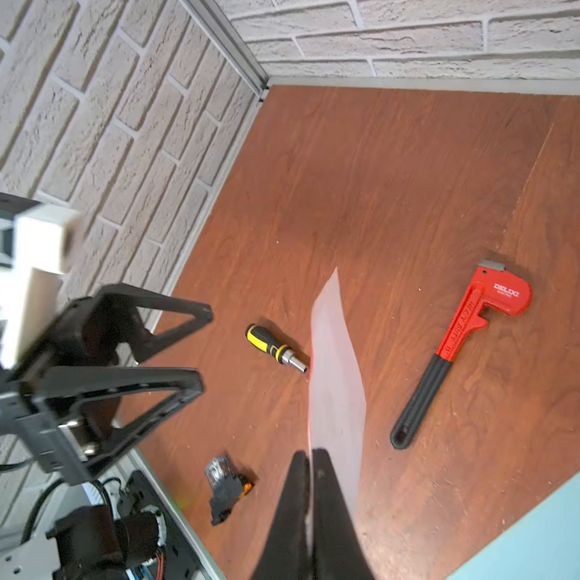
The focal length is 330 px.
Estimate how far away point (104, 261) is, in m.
0.63
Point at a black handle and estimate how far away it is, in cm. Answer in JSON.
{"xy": [436, 371], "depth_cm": 36.5}
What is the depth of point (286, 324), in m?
0.50
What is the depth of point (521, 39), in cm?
39.6
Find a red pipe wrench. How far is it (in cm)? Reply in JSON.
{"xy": [500, 291], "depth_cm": 34.8}
